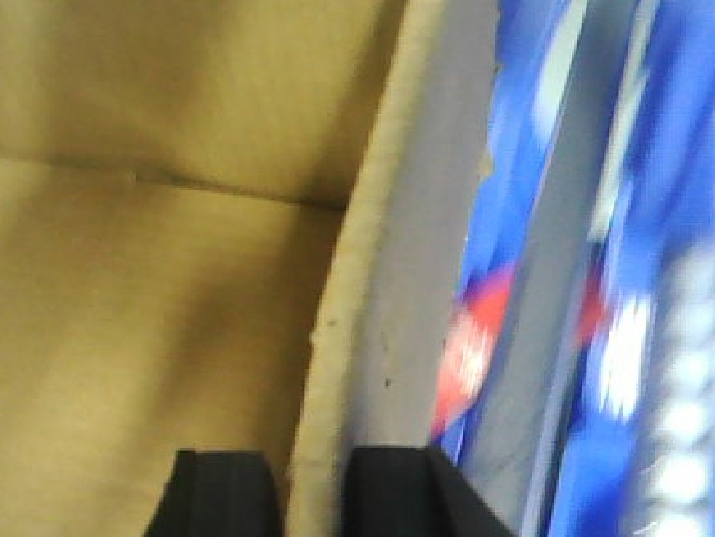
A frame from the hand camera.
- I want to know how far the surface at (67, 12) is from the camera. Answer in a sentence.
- From where the picture was taken, the surface at (67, 12) is about 286 mm away.
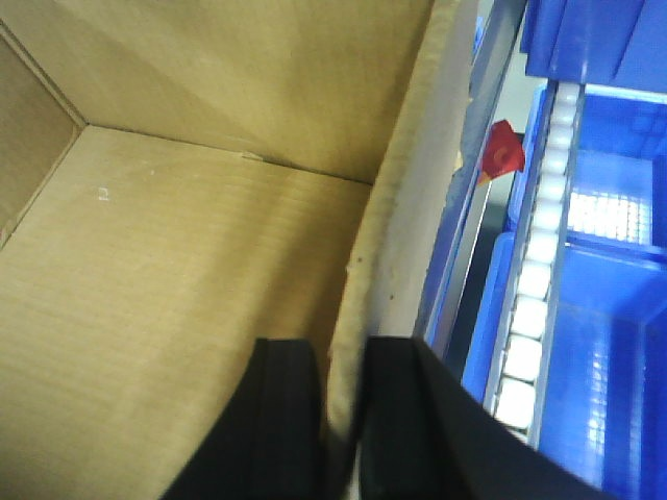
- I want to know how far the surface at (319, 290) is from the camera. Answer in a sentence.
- From where the picture was taken, the surface at (319, 290) is about 305 mm away.
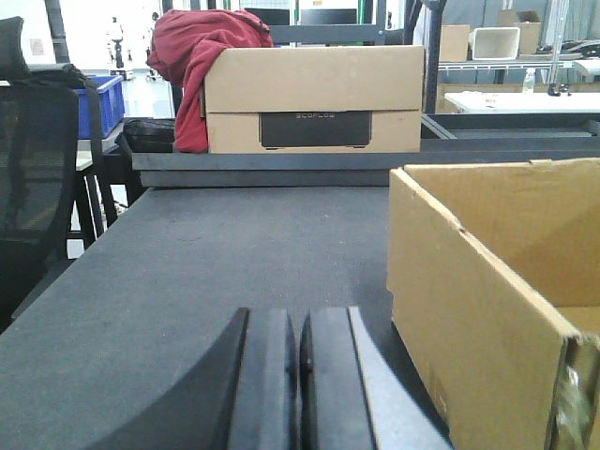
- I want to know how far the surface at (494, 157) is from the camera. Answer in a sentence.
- From where the picture was taken, the surface at (494, 157) is about 984 mm away.
